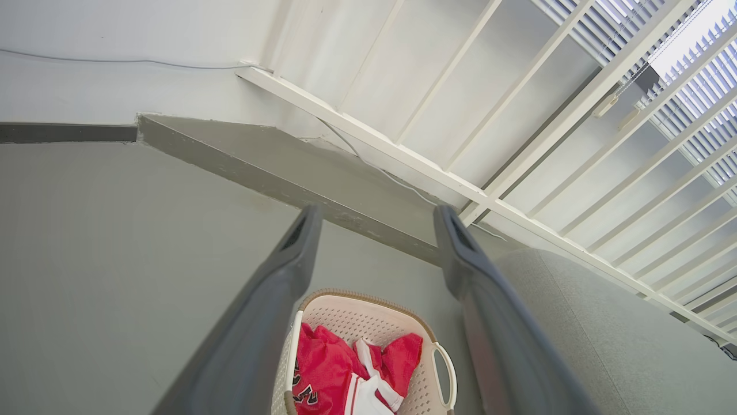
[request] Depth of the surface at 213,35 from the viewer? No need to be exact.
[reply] About 61 centimeters.
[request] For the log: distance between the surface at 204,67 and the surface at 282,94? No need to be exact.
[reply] About 19 centimeters.
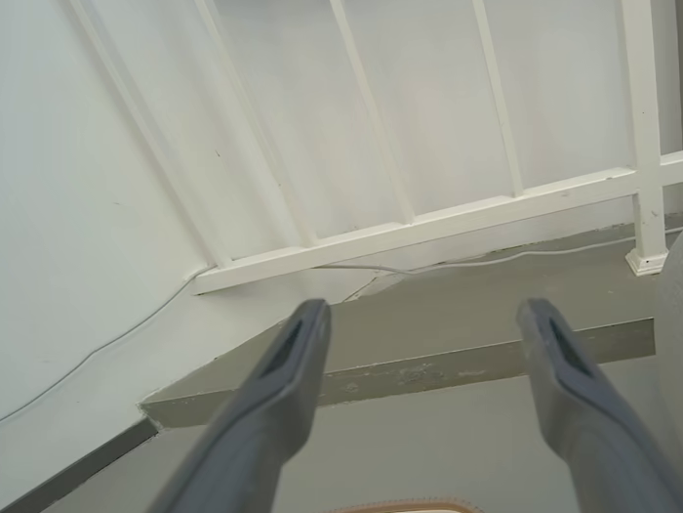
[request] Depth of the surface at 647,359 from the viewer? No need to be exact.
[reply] About 67 centimeters.
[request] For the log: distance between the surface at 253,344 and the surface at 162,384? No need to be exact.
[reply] About 19 centimeters.
